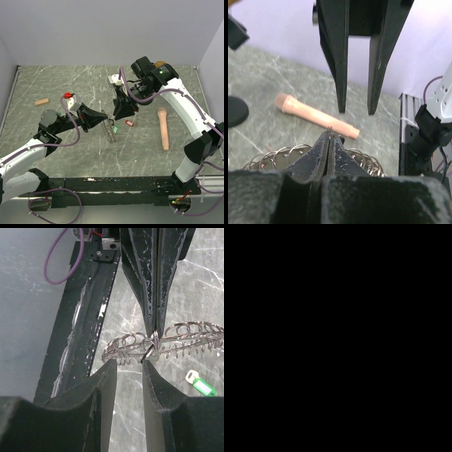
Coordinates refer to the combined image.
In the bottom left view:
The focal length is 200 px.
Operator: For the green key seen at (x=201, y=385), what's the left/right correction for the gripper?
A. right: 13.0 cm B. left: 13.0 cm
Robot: A
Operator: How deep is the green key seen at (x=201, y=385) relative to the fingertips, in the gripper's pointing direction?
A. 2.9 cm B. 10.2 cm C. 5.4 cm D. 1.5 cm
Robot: B
